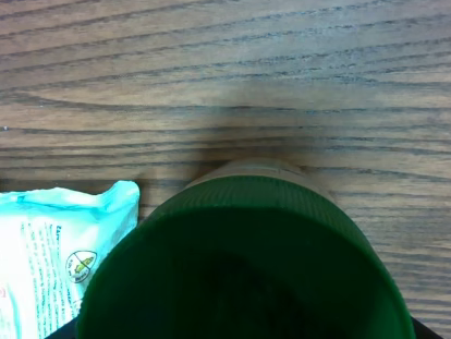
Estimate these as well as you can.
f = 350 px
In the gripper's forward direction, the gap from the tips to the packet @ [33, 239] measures 4 cm.
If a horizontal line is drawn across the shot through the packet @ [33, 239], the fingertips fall below it.
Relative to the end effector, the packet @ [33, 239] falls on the left.
